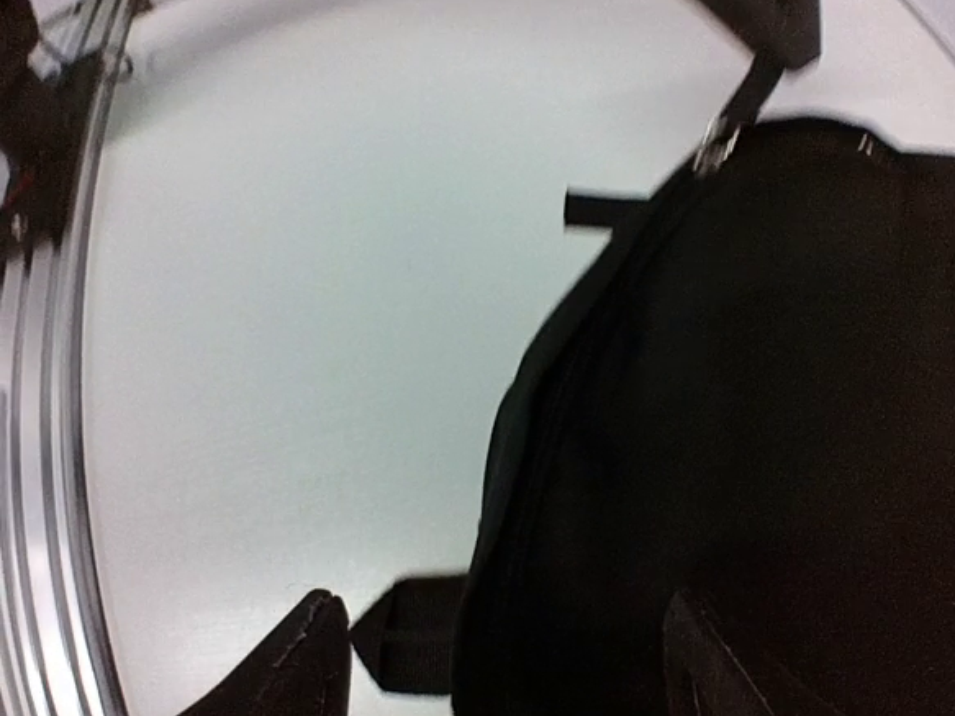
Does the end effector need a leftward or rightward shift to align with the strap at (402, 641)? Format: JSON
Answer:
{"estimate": "left"}
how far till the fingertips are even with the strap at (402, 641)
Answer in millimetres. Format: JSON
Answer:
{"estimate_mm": 72}
